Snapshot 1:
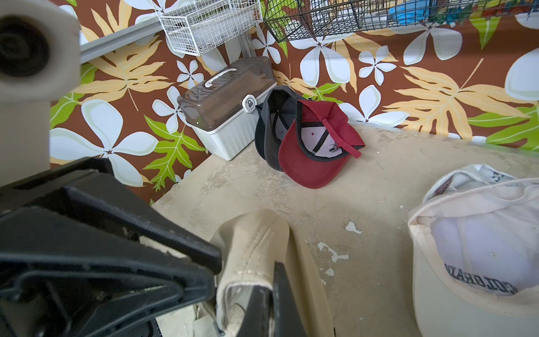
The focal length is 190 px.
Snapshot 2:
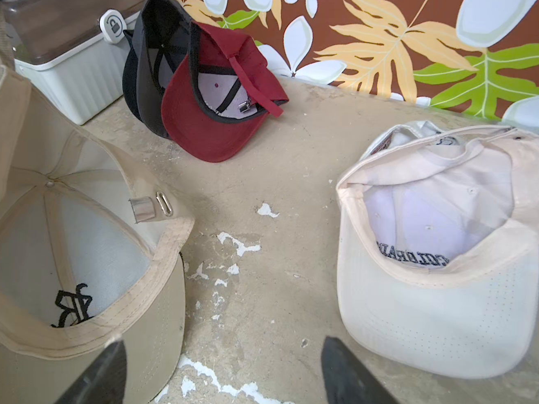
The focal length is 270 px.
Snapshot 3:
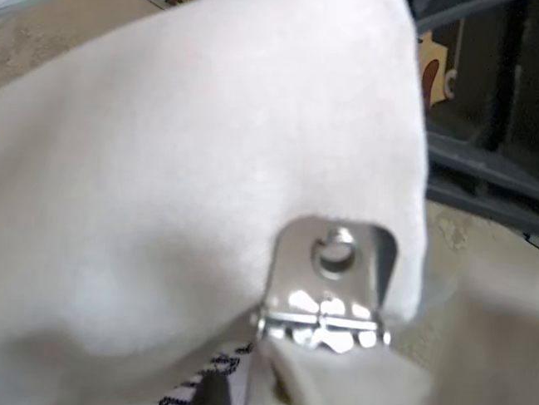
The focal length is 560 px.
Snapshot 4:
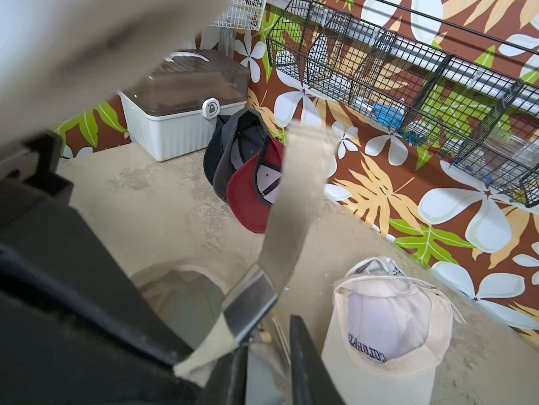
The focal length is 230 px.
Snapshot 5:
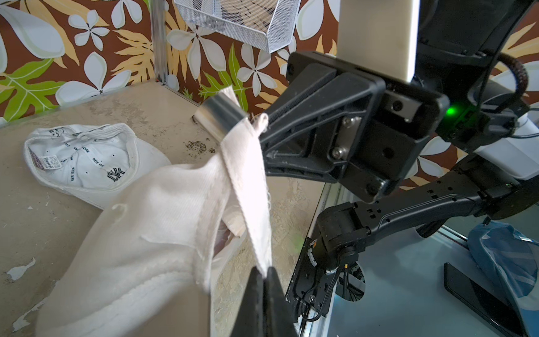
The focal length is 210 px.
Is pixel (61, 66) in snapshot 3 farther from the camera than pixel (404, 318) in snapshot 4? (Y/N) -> N.
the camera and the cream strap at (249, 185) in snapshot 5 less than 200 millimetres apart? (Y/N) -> Y.
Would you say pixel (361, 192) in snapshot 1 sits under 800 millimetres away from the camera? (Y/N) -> Y.
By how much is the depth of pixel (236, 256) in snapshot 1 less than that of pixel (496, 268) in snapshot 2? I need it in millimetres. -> 213
